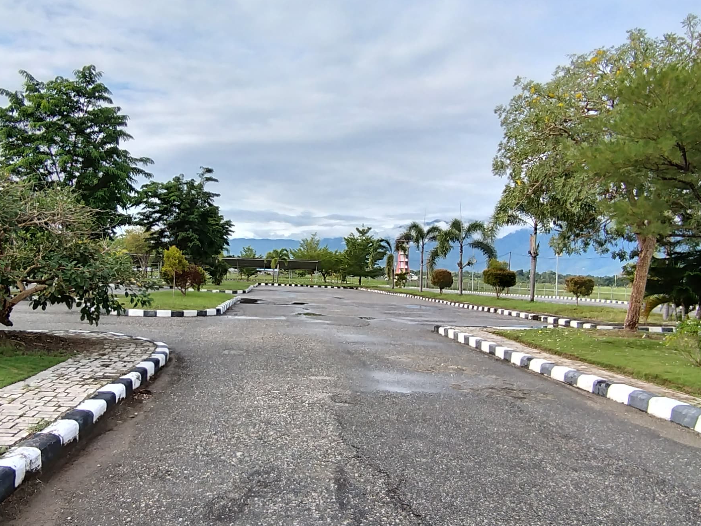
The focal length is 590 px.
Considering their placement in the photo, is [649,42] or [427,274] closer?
[649,42]

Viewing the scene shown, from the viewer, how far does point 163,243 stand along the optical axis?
108 feet

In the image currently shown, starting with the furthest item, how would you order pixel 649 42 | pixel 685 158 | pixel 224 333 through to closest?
pixel 649 42, pixel 224 333, pixel 685 158

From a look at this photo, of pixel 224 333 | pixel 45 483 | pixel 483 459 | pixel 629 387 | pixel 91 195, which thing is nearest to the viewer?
pixel 45 483

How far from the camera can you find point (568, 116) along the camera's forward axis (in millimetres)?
13717

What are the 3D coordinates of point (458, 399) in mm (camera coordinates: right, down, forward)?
(1066, 1385, 6111)

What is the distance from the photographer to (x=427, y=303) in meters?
30.1

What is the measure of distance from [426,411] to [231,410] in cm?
176

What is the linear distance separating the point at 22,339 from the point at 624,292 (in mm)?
50697

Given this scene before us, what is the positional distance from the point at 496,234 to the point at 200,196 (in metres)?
16.9

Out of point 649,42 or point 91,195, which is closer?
point 649,42

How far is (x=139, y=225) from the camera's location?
3152cm

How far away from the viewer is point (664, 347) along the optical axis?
34.2 ft

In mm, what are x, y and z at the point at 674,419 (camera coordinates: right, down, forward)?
(3006, 1480, 5872)

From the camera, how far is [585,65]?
48.2 ft

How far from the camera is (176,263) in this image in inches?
918

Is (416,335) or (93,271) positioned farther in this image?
(416,335)

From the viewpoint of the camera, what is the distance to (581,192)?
44.7 feet

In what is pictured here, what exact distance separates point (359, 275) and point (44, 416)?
2166 inches

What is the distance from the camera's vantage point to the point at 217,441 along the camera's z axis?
4301mm

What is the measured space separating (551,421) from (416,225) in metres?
38.7

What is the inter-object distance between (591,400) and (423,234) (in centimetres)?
3687

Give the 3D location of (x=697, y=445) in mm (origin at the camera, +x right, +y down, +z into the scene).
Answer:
(2759, 1471, 5036)
